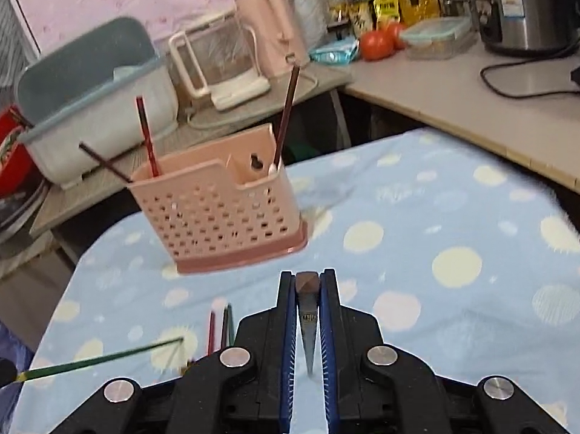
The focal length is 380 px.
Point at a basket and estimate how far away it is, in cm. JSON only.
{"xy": [217, 207], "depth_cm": 42.1}
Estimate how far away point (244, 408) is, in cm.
6.5
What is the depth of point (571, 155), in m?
0.39
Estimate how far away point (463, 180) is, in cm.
47.0
